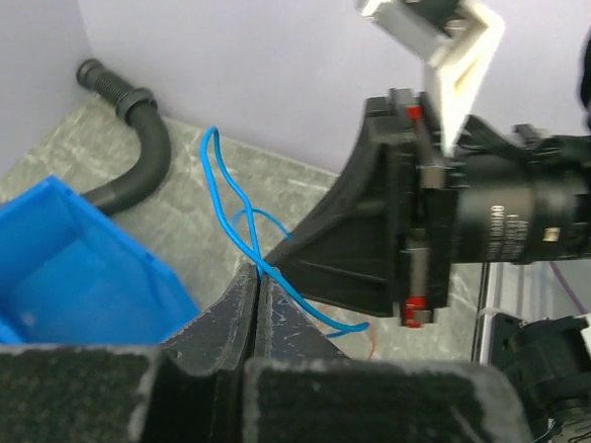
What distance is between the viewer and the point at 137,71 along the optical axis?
730 mm

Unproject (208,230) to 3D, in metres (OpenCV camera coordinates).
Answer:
(-0.123, 0.012, 0.617)

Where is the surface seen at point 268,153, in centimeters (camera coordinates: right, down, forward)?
(-4.5, -11.3, 72.1)

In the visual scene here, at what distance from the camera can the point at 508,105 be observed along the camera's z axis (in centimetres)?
56.1

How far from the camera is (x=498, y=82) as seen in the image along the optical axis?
542 millimetres

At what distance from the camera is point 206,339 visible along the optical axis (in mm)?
83

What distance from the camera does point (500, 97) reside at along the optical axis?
1.822ft

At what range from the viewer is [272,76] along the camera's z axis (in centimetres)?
64.7

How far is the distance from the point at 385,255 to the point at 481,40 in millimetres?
101

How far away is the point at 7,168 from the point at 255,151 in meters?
0.380

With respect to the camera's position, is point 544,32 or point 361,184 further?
point 544,32

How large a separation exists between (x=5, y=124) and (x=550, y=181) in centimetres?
69.2

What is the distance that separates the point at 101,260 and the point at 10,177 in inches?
8.58

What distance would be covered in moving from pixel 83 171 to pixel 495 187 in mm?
626

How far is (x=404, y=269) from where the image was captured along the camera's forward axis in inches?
7.92

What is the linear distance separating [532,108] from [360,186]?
468mm

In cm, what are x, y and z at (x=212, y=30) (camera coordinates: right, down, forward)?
(-12.0, -27.3, 62.1)

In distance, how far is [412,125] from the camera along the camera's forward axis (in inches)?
7.16

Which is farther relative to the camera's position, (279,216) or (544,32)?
(279,216)

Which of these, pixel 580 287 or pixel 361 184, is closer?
pixel 361 184

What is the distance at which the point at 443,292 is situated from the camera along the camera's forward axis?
0.200m

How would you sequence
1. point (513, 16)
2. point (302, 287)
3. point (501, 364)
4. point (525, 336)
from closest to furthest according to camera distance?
point (302, 287)
point (525, 336)
point (513, 16)
point (501, 364)

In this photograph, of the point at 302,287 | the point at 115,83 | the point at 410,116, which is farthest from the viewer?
the point at 115,83
